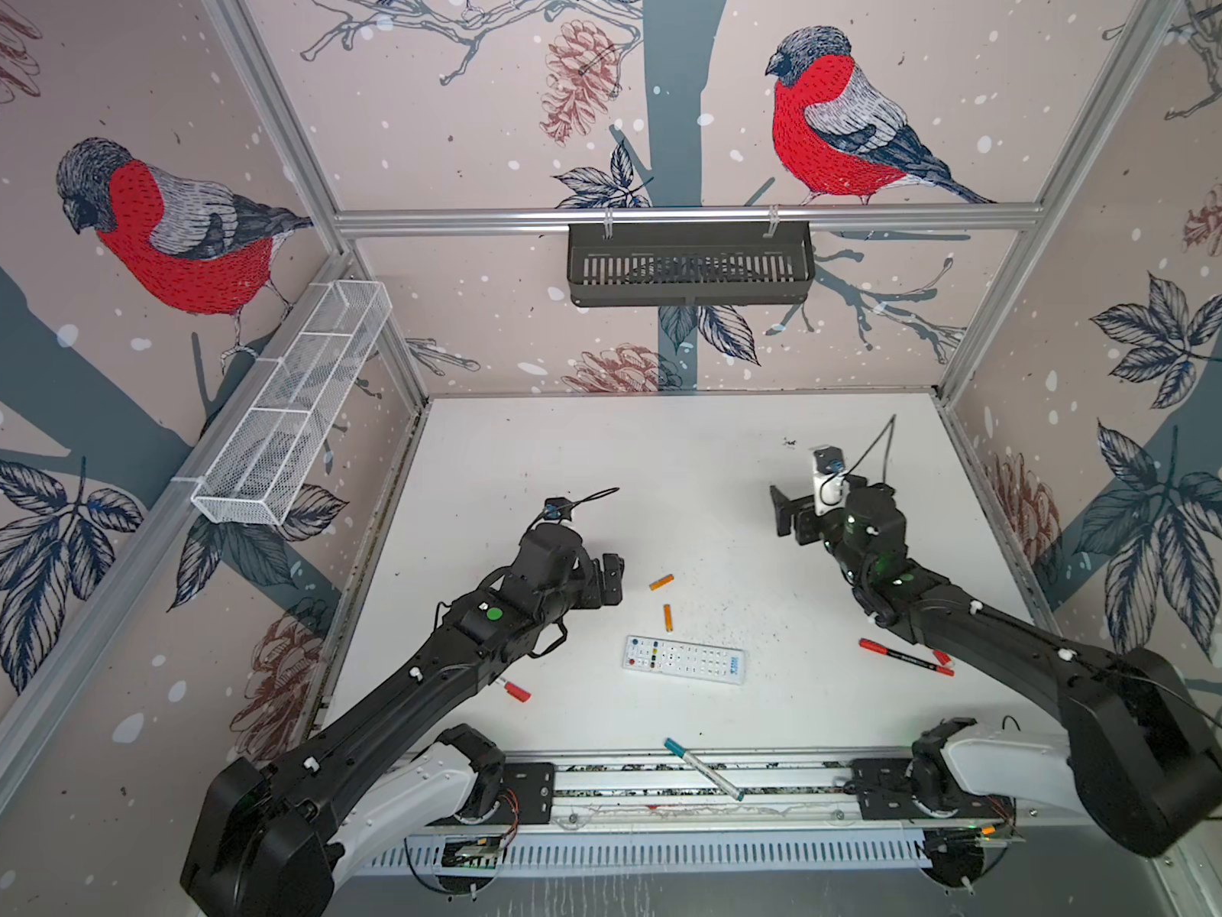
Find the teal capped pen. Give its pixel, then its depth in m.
(667, 743), 0.787 m
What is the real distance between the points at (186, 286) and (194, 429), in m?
0.181
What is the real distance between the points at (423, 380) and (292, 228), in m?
0.437
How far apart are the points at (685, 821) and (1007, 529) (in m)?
0.791
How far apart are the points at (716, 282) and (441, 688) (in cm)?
85.1
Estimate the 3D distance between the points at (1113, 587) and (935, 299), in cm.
58.9
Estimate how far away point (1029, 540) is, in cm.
100.8
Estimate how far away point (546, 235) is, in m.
1.035
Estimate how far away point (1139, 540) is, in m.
0.764
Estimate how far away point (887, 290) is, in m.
1.111
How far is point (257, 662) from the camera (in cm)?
79.7
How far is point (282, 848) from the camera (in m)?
0.382
